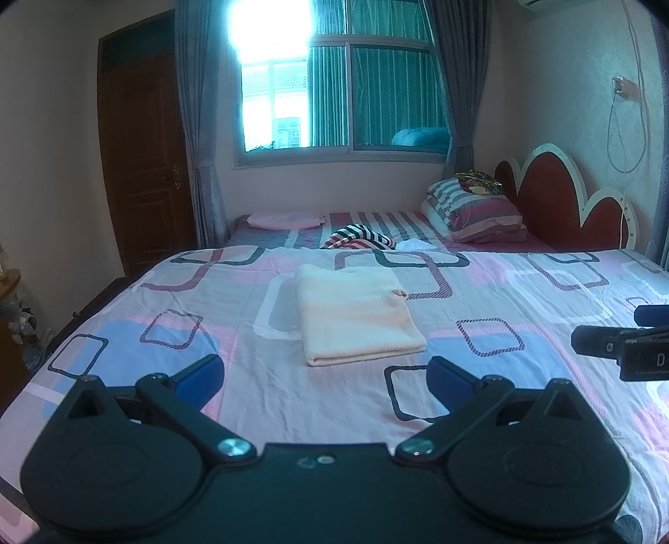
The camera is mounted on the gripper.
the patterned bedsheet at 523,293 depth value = 614 millimeters
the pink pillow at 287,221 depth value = 2009 millimeters
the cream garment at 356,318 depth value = 503 millimeters
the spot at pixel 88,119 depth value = 1740 millimeters
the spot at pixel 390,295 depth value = 548 millimeters
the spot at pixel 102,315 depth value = 509 millimeters
